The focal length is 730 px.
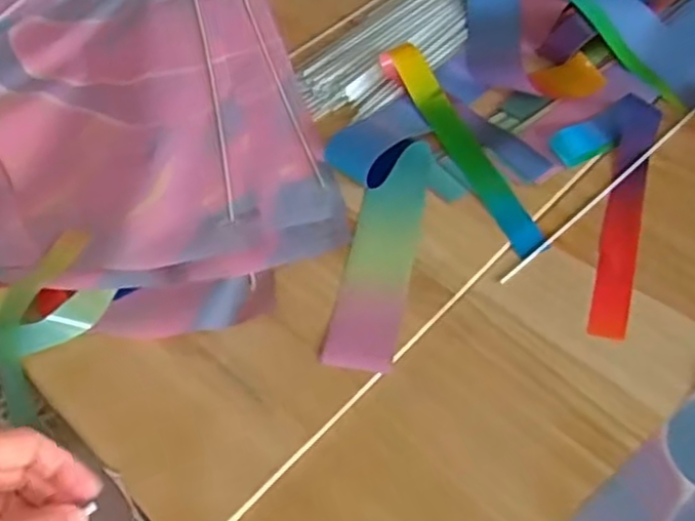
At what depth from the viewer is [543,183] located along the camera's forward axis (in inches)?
18.31

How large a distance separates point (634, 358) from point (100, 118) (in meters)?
0.38

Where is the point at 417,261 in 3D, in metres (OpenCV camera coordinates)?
(0.042, 0.000, 0.437)

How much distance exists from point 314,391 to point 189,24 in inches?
12.48

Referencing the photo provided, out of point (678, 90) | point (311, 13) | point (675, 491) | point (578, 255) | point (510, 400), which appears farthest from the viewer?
point (311, 13)

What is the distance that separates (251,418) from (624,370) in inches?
7.88

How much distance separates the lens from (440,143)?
49.1cm

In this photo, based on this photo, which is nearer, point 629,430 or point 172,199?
point 629,430

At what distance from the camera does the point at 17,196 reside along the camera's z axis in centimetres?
49.1

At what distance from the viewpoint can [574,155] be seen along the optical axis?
0.47 m

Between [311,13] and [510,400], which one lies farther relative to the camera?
[311,13]

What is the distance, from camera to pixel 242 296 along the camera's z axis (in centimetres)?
43.5

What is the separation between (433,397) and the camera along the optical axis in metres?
0.39

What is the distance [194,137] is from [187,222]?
71 millimetres

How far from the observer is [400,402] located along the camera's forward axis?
392mm

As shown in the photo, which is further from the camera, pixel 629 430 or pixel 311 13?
pixel 311 13

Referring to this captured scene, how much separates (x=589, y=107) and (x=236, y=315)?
0.27 meters

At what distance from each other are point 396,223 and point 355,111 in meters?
0.10

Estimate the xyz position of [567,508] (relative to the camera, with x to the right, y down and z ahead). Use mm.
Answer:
(106, 119, 352)

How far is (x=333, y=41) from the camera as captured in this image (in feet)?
1.85

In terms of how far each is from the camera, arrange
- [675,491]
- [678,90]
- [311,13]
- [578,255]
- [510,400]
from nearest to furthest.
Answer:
[675,491] < [510,400] < [578,255] < [678,90] < [311,13]

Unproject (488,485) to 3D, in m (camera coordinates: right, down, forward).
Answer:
(0.070, 0.111, 0.363)

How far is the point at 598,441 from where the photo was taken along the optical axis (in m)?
0.37
